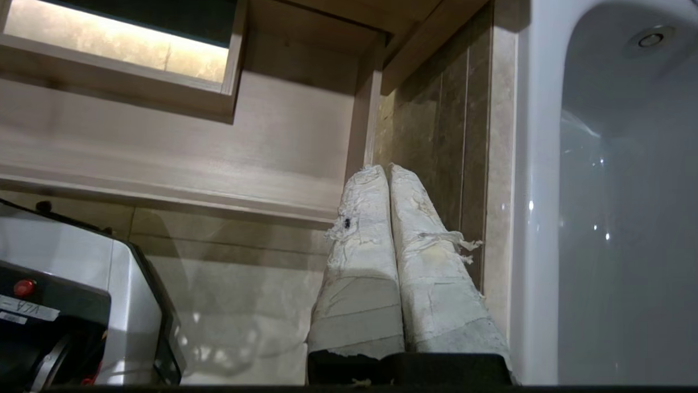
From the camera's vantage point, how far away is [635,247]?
913 millimetres

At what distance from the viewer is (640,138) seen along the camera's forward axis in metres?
0.926

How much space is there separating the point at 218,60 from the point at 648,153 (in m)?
1.053

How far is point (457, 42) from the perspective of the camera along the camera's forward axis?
643 millimetres

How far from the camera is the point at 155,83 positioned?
600mm

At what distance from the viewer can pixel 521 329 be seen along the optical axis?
0.468 metres

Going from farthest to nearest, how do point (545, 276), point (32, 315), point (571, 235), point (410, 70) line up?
point (571, 235) → point (410, 70) → point (32, 315) → point (545, 276)

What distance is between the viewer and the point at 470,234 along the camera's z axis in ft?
1.745

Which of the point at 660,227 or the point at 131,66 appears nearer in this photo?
the point at 131,66

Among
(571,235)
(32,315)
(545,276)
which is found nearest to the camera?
(545,276)

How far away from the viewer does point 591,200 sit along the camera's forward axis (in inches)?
39.50

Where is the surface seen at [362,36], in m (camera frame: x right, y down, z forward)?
(0.028, -0.320, 0.738)

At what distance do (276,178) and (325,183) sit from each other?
4.00 inches

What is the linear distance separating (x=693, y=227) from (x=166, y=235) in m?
1.225

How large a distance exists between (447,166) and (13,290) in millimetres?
747

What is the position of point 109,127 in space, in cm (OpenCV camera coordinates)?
(-42.9, -12.3, 66.1)

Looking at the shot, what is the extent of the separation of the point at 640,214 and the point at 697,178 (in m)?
0.144

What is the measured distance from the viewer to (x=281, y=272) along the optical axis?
3.184 feet

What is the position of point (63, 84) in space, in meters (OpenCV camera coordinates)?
(-0.495, -0.195, 0.640)

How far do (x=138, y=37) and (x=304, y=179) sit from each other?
42.6cm

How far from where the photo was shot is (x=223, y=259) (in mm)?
932

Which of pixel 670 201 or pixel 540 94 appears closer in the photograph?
pixel 540 94

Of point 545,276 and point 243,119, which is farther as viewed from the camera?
point 243,119
